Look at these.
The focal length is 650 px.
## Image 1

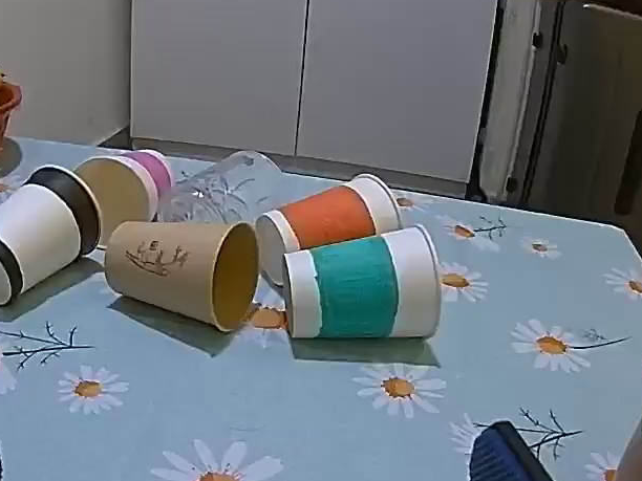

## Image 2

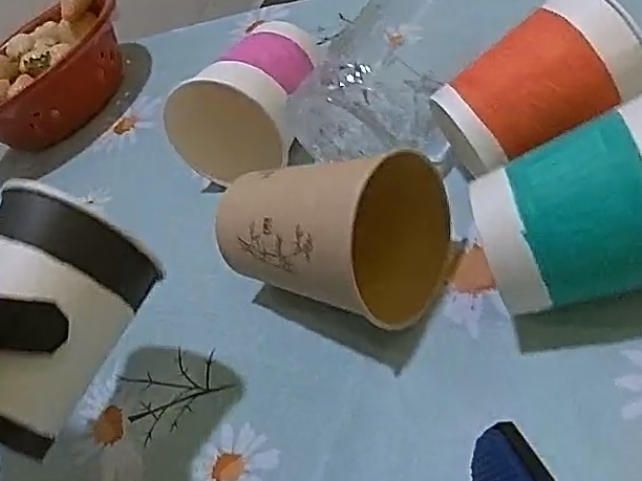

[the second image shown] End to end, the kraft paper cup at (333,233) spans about 9.9 cm.
